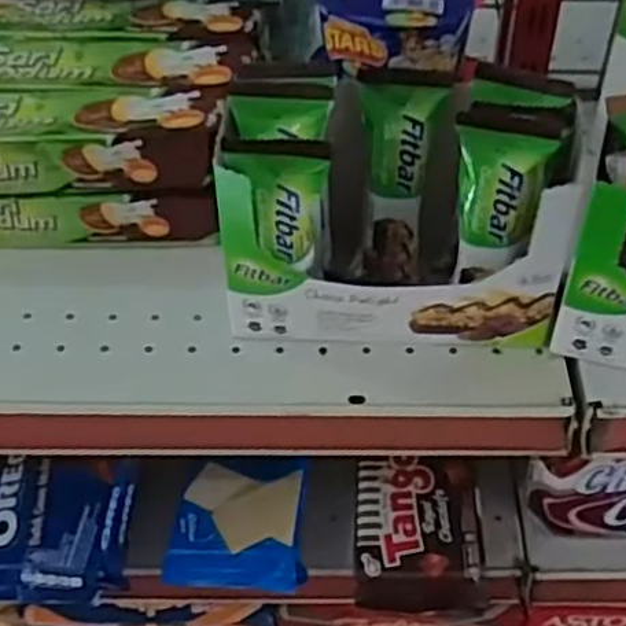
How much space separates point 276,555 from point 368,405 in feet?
0.556

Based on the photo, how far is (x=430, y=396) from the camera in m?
0.465

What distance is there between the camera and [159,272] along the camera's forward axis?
0.532 metres

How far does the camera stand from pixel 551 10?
57.7cm

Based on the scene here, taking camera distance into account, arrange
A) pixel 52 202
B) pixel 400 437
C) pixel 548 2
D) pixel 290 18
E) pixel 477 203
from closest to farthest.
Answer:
pixel 477 203 → pixel 400 437 → pixel 52 202 → pixel 548 2 → pixel 290 18

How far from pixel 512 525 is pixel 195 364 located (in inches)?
11.40

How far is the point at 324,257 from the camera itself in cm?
50.6

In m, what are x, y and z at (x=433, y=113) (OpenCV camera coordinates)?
(0.063, -0.104, 0.447)

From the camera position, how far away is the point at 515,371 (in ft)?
1.562

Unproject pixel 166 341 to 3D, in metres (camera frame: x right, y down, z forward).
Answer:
(-0.084, 0.017, 0.498)

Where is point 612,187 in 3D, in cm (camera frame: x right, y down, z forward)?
(13.9, -5.8, 38.9)

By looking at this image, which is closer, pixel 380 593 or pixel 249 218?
pixel 249 218

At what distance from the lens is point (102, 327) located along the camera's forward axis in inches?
19.91

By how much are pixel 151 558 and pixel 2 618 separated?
0.206 m

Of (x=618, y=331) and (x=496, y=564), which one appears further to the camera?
(x=496, y=564)

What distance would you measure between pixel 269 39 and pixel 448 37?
162 millimetres

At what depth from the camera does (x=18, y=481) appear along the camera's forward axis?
1.890ft

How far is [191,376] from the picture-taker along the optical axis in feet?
1.581

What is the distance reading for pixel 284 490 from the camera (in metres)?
0.597

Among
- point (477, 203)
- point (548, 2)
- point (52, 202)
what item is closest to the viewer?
point (477, 203)

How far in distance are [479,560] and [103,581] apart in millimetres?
248

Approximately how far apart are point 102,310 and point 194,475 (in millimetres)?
154

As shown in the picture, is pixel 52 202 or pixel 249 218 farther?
pixel 52 202
